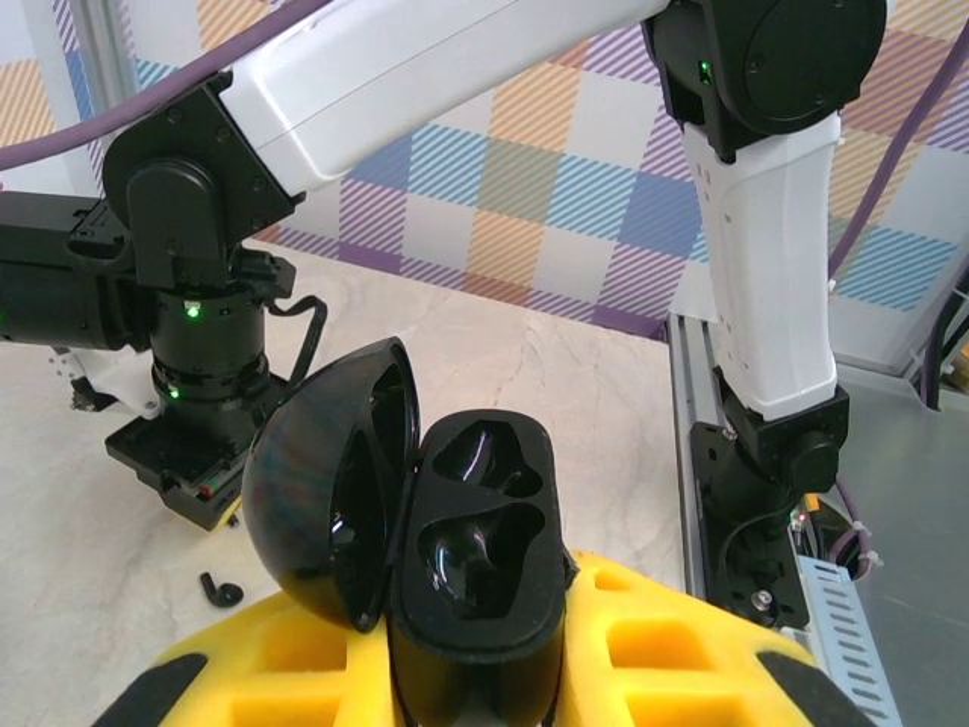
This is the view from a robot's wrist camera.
What is the 3D position of the black earbud relative to the camera, given as x, y, z in centimetres with axes x right, y down, z forward? (-15.7, 14.4, 36.6)
Give me the signed offset of the lid from the camera along each of the axes x right, y down, z forward, in centimetres. (-1.7, 1.1, 7.1)
